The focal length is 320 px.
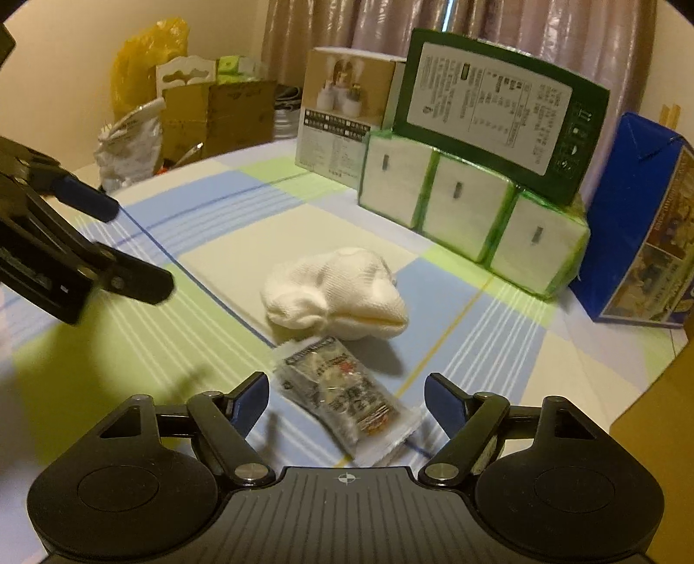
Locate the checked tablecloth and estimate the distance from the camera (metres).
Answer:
[208,234], 0.286 metres

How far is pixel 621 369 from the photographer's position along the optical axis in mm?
227

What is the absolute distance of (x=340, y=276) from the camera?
184 millimetres

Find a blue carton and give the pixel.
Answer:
(637, 234)

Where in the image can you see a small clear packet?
(347, 401)

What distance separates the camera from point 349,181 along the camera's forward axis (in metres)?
0.41

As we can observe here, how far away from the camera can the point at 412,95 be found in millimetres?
277

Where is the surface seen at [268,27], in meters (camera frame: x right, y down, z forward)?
(-0.422, -1.483, 1.267)

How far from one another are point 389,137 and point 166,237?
0.25 metres

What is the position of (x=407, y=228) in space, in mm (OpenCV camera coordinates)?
(68, -79, 350)

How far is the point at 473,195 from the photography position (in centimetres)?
28.6

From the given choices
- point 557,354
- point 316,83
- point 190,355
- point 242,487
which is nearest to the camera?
point 242,487

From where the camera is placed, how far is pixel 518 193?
259 millimetres

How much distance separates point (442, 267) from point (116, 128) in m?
1.06

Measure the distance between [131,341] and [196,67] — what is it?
143.1cm

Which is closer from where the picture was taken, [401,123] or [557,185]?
[557,185]

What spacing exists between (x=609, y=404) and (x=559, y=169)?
20.8cm

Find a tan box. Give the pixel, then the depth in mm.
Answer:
(342, 103), 353 mm

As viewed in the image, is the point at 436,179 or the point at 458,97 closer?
the point at 458,97

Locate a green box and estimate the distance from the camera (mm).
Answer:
(499, 112), 236 mm

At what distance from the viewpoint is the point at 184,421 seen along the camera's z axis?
0.258 ft

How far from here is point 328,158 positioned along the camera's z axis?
40.7 cm
